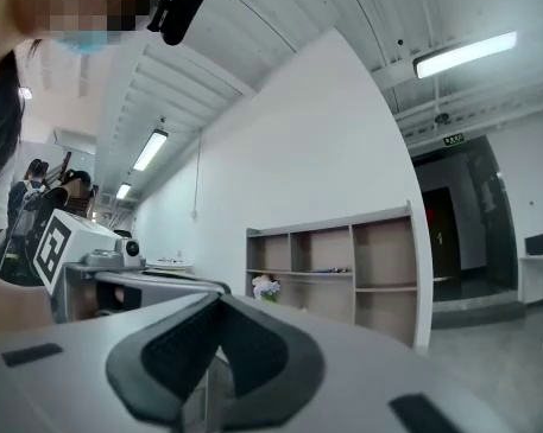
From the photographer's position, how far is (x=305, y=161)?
0.900 metres

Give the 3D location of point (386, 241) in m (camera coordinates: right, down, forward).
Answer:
(0.412, 0.089, 0.612)

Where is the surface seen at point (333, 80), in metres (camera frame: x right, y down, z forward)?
(0.381, -0.753, 0.869)

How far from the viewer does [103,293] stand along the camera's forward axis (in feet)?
0.339

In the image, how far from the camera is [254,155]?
3.692ft

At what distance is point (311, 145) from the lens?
2.932ft

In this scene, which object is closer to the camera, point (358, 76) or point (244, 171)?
point (358, 76)

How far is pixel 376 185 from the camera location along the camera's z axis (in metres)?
0.696

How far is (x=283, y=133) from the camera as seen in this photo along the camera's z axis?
1016 mm

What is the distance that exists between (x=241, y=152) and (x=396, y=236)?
1.034 metres

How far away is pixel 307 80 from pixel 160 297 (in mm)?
1293

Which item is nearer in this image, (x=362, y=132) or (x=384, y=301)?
(x=384, y=301)

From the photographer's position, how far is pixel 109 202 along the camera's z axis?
91.50 inches

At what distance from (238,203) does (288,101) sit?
73.4 centimetres

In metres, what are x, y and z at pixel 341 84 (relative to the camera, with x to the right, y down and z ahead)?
(0.408, -0.694, 0.836)

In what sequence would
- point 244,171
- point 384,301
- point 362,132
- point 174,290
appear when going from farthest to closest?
point 244,171 > point 362,132 > point 384,301 > point 174,290

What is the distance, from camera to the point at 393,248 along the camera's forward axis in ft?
1.944

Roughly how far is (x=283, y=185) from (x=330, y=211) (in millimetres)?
295

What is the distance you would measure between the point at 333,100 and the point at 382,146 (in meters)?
0.379

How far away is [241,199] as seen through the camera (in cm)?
112.5

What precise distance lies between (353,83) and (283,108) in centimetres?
43.8

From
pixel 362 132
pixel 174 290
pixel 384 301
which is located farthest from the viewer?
pixel 362 132

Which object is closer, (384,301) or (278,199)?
(384,301)
